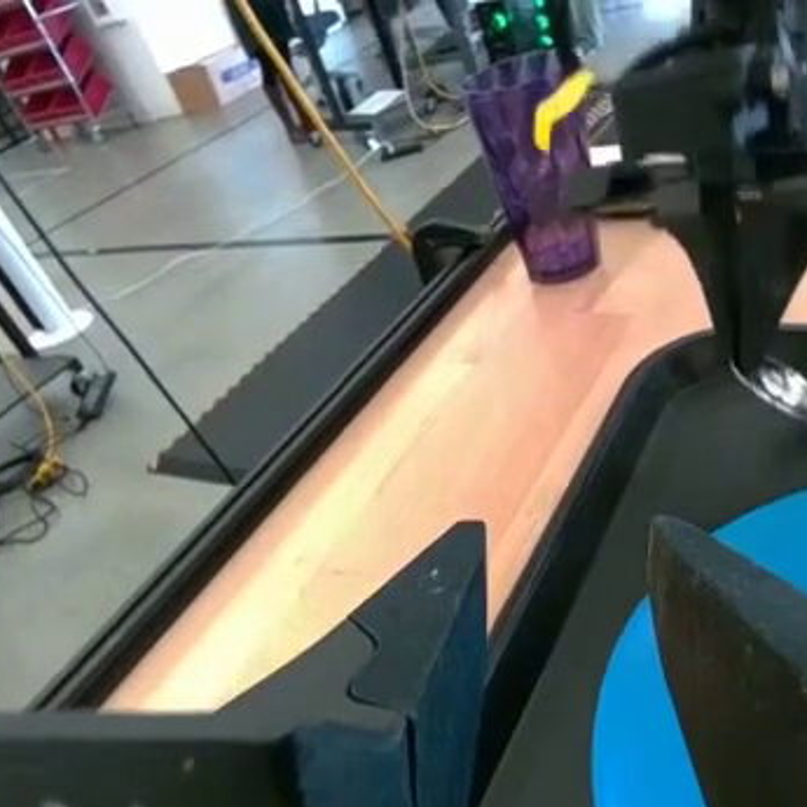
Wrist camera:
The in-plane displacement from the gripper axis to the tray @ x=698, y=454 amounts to 0.096 m to the right and 0.098 m down.
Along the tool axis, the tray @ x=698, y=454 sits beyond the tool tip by 0.284 m.
